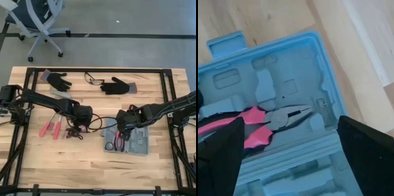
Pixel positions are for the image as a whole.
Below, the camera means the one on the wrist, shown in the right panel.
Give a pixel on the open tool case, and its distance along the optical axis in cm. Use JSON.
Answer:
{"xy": [296, 64], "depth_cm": 21.4}

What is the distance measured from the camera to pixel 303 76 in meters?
0.21

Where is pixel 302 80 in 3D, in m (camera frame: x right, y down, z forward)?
(0.008, -0.021, 0.213)

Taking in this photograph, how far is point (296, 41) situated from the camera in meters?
0.20

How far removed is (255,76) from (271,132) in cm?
6.8

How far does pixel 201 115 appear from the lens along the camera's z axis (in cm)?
18.8

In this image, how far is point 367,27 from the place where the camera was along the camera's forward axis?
0.23 metres

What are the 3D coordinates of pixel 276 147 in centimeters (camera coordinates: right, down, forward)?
(-2.2, 5.6, 19.9)

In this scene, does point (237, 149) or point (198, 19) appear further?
point (198, 19)

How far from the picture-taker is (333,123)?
20.7 centimetres

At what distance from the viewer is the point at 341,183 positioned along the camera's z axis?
21.1cm

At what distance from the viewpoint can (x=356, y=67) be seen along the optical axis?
229 mm

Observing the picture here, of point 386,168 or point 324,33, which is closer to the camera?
point 386,168

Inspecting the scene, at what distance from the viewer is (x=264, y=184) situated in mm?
197

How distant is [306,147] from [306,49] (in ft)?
0.38

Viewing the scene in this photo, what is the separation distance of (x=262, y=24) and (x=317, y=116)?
0.431 ft

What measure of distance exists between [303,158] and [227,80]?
0.407 feet

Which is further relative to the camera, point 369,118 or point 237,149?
point 369,118
